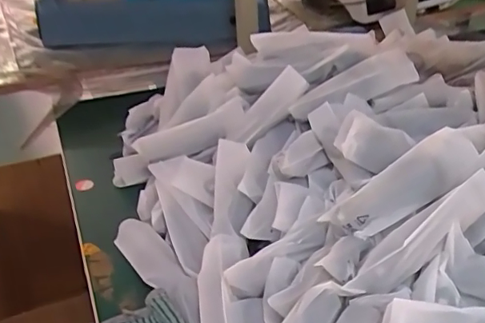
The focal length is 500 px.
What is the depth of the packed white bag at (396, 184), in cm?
47.1
